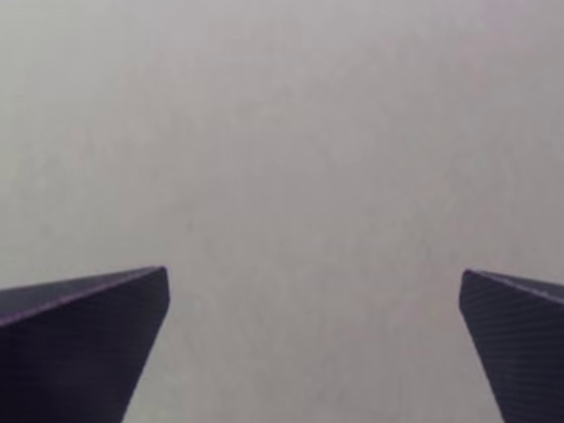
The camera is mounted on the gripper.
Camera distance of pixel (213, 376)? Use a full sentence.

Measured from the camera, pixel (213, 376) is 20.6 centimeters away.

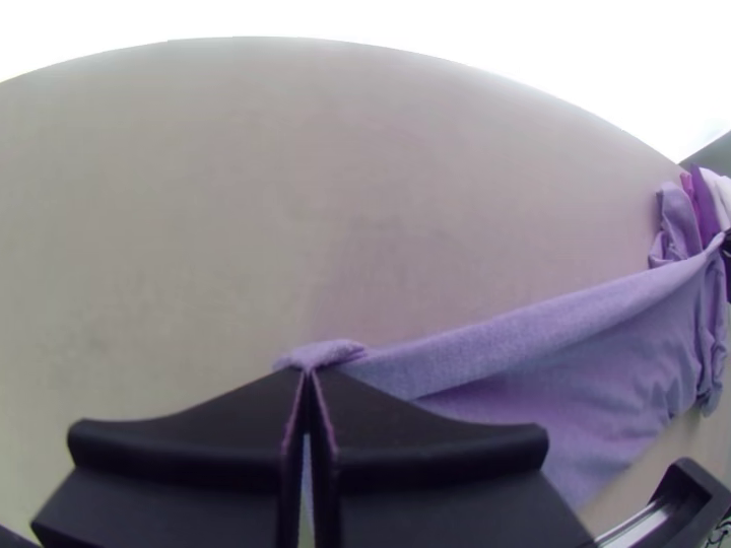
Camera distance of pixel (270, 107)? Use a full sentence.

Measured from the camera, pixel (270, 107) is 17.0 centimeters away.

